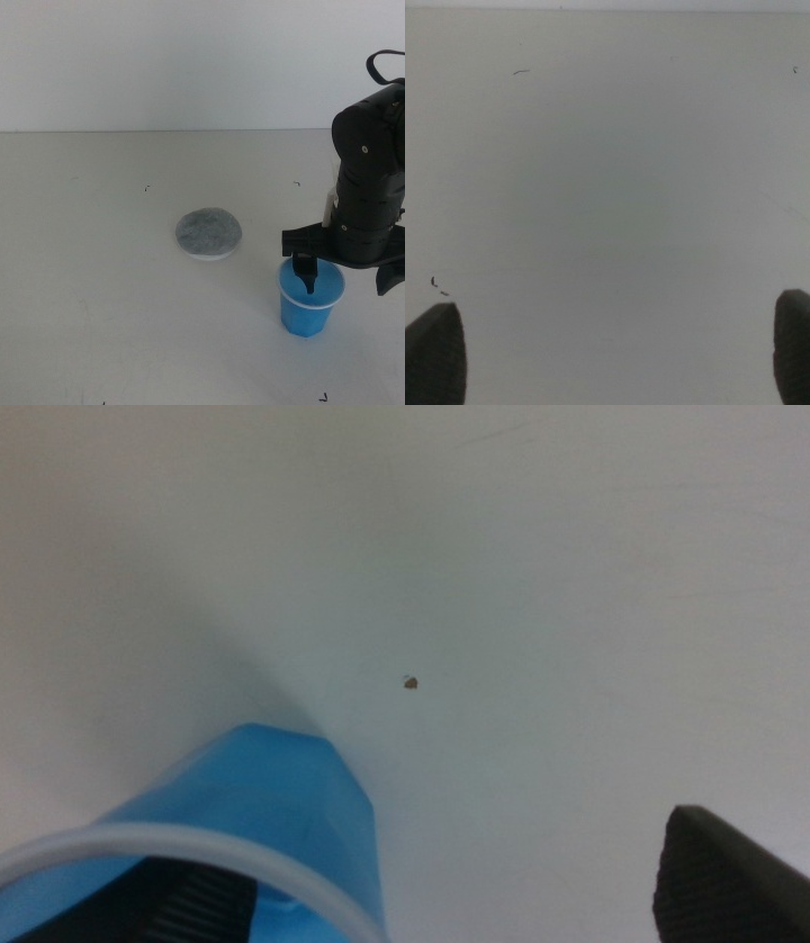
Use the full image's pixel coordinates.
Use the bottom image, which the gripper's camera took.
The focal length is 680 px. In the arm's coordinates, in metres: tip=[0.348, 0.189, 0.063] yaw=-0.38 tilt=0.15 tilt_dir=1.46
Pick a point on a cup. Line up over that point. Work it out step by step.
Cup: pixel (265, 809)
Spot straight below the gripper: (457, 764)
Offset right in the image ≈ -0.041 m
Offset up in the image ≈ -0.003 m
Image right, in the arm's axes = (cos(yaw), sin(yaw)) = (cos(-0.38), sin(-0.38)) = (0.929, -0.371)
Image up, in the arm's axes = (-sin(yaw), cos(yaw)) = (0.371, 0.929)
Move = offset right × image right + offset up × image up = -0.041 × (0.929, -0.371) + (-0.003) × (0.371, 0.929) = (-0.039, 0.012) m
Target = tip + move = (0.348, 0.189) + (-0.039, 0.012) = (0.309, 0.201) m
Distance to move = √((-0.039)² + 0.012²) = 0.041 m
Lined up to begin with (within 0.02 m)? 0.041 ≥ 0.02, so no
